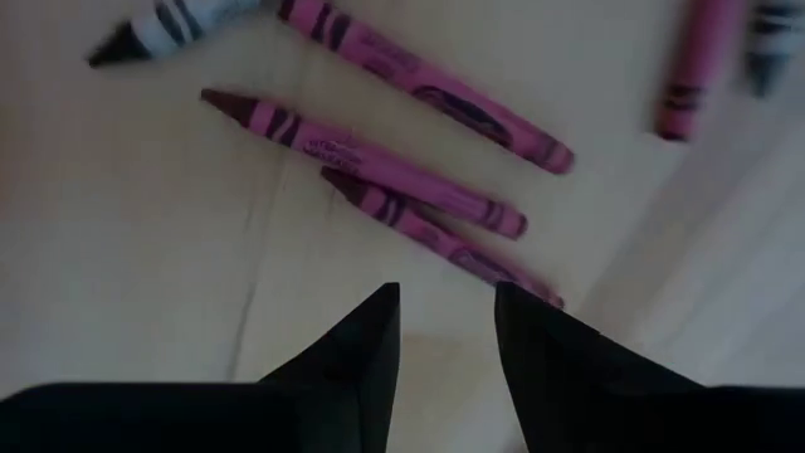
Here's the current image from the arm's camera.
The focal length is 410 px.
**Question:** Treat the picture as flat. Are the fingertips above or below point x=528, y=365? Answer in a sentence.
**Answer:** In the picture, the fingertips are above point x=528, y=365.

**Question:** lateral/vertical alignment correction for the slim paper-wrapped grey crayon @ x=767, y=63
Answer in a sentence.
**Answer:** It needs 3 inches right and 2 inches up.

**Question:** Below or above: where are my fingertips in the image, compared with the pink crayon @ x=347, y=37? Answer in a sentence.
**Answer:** The fingertips appear below the pink crayon @ x=347, y=37 in the image.

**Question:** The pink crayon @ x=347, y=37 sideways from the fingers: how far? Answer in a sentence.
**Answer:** It's 1 inch left.

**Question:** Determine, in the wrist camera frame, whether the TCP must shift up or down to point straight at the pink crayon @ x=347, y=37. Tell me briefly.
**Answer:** Needs to go up.

